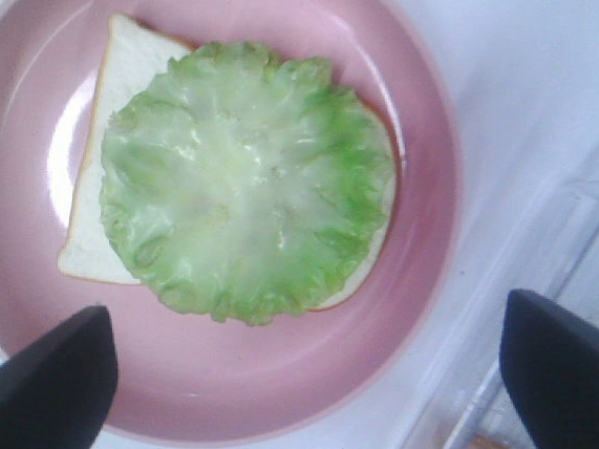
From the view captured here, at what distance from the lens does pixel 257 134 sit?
206mm

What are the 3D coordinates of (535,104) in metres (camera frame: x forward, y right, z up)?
(0.235, 0.106, 0.054)

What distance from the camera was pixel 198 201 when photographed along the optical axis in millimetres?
210

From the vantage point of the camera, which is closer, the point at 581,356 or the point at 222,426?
the point at 581,356

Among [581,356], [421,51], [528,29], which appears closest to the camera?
[581,356]

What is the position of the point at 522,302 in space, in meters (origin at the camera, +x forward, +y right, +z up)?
(0.111, 0.047, -0.016)

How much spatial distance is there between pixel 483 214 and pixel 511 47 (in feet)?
0.247

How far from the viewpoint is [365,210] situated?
0.696ft

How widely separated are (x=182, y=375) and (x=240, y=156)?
106 millimetres

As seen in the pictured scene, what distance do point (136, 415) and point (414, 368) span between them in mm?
128

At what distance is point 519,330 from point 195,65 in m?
0.148

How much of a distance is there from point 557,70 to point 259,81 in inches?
5.31

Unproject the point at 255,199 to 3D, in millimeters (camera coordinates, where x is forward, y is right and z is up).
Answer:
(212, -18, 10)

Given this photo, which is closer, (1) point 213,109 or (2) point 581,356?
(2) point 581,356

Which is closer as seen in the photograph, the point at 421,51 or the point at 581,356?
the point at 581,356

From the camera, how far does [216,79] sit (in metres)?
0.200

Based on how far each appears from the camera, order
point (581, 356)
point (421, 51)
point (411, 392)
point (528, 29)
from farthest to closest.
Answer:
1. point (411, 392)
2. point (528, 29)
3. point (421, 51)
4. point (581, 356)

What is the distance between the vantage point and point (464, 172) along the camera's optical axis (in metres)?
0.240

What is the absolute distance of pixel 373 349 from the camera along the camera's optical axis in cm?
22.9

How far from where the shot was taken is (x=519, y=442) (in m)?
0.265

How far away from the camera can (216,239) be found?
21.1 cm

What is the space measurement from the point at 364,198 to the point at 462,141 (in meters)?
0.061

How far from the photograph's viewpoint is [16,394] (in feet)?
0.274
